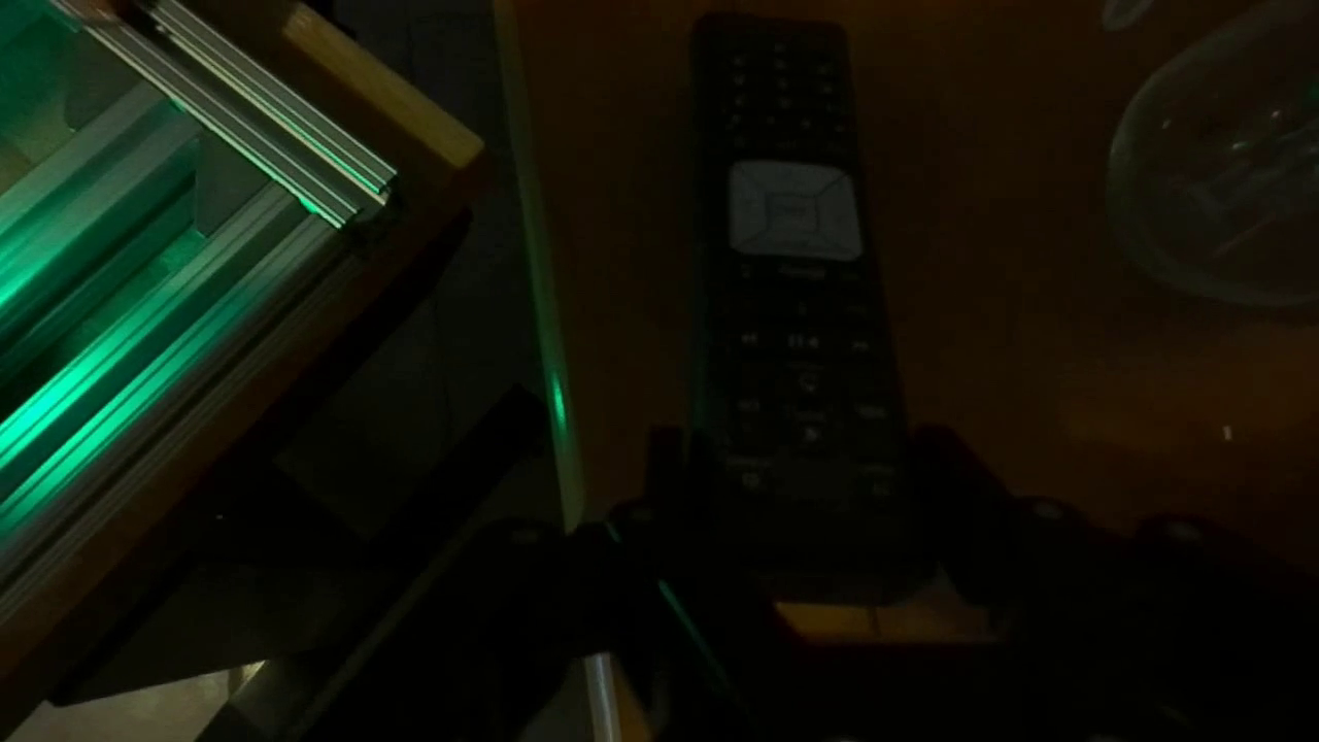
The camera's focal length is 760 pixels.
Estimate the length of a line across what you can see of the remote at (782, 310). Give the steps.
Real span: about 4.3 cm
Endpoints: (696, 325), (882, 295)
Apparent span = sqrt((882 - 696)^2 + (325 - 295)^2) = 188 px
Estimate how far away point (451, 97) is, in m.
1.144
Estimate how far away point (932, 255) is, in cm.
25.9
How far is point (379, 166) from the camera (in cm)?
32.3
